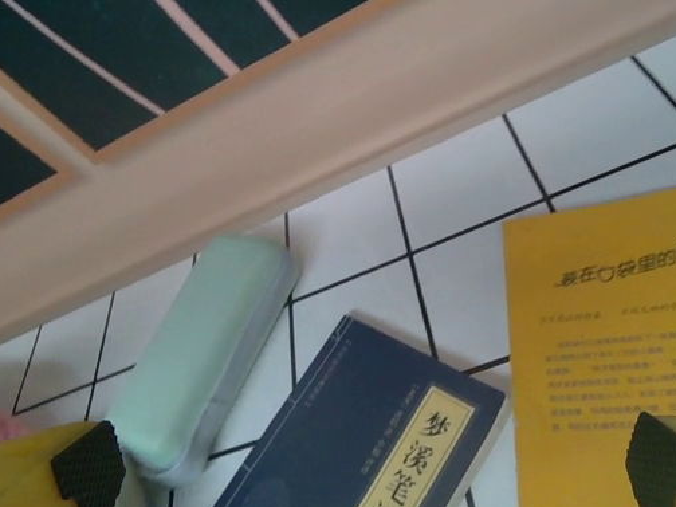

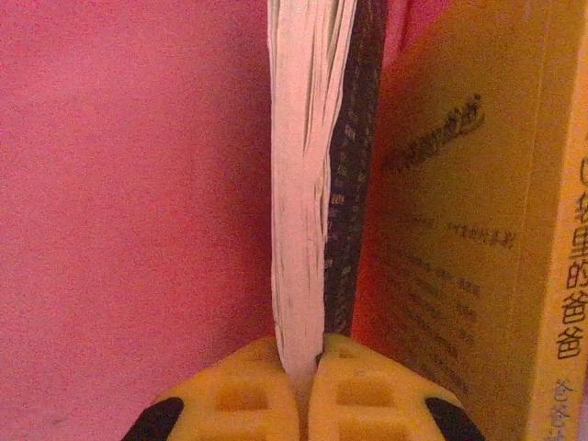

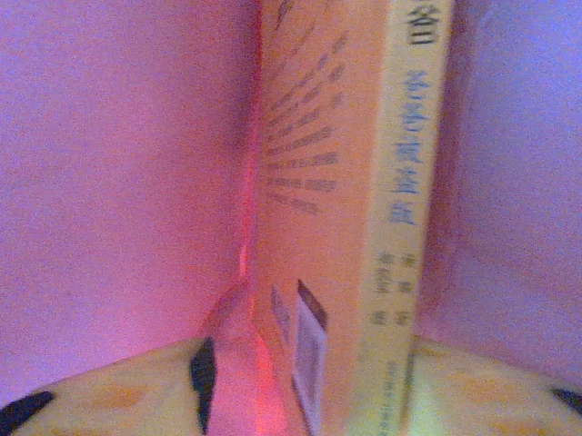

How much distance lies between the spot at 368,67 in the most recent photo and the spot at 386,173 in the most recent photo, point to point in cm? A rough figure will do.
Around 2 cm.

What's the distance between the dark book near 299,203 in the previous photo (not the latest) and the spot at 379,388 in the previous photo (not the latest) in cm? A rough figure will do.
Around 4 cm.

